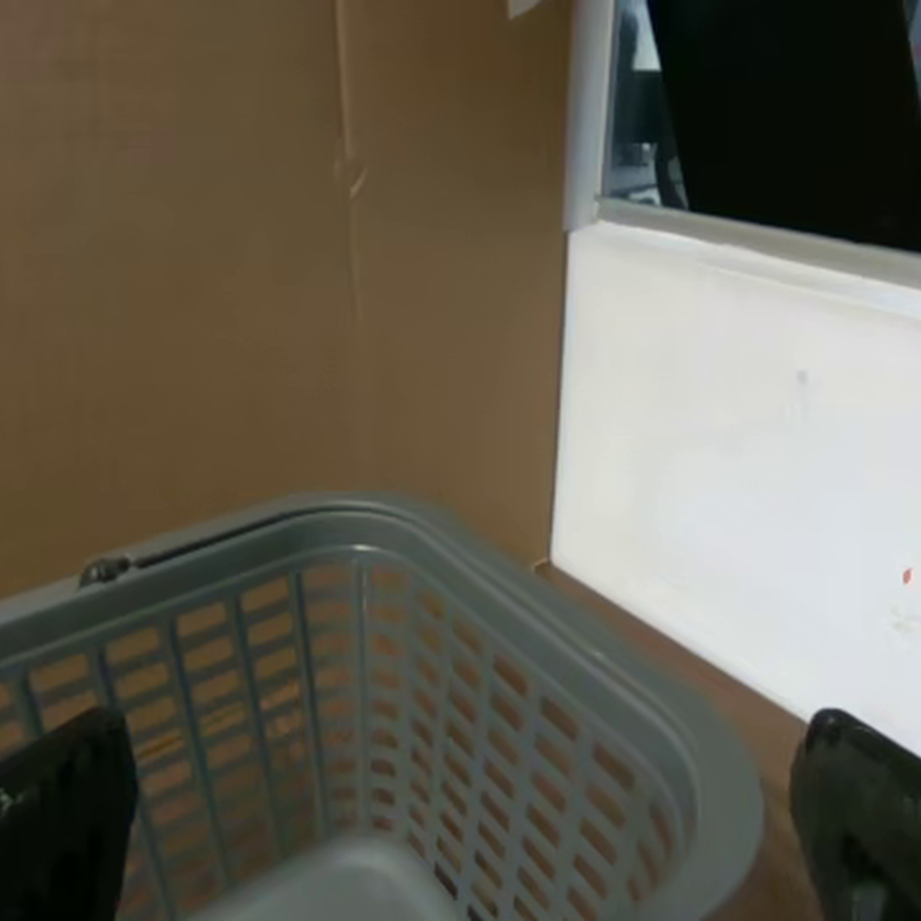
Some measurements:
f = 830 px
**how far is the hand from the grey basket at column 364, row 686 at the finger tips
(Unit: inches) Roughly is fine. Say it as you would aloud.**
sixteen inches

